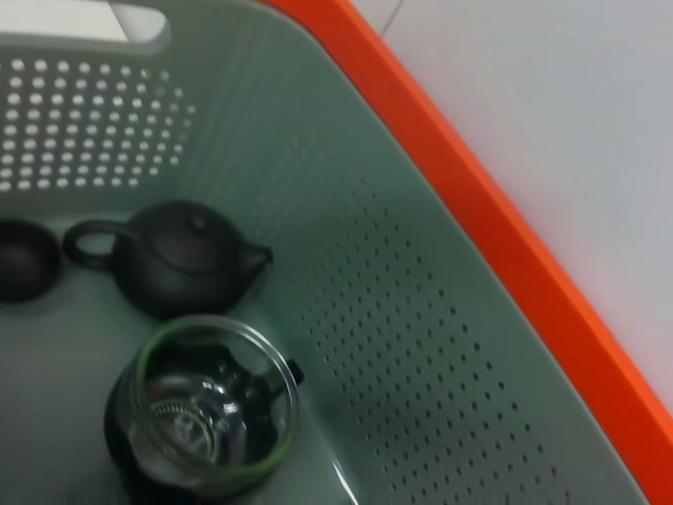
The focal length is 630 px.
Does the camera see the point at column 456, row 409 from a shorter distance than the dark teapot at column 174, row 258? Yes.
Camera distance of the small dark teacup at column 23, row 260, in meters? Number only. 0.349
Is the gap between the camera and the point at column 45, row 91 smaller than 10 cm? No.
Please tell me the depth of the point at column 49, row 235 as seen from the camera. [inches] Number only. 14.0
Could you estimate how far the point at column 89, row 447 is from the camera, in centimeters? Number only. 32.2
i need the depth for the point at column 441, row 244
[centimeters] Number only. 29.7
